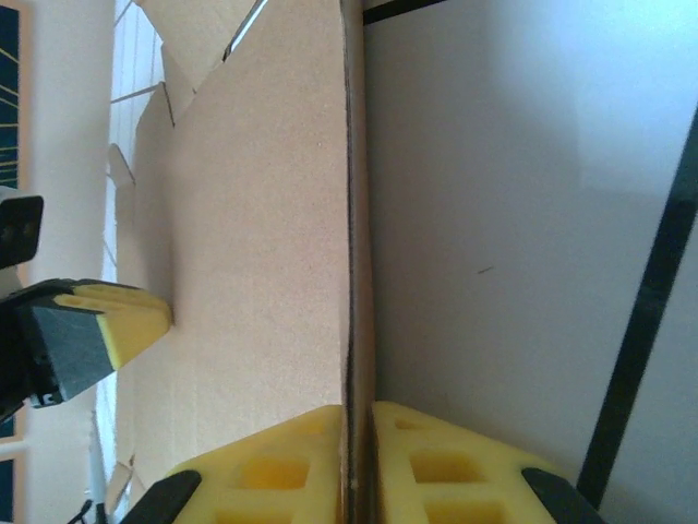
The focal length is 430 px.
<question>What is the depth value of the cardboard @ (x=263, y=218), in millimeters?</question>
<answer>169 millimeters</answer>
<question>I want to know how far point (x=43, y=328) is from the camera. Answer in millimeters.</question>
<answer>238 millimeters</answer>
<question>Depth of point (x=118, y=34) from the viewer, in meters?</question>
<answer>0.543 meters</answer>
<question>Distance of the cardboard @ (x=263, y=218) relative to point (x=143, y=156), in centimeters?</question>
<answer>25.9 centimeters</answer>
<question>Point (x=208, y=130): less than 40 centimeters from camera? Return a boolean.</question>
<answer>true</answer>
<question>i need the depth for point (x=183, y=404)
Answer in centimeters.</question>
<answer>25.7 centimeters</answer>
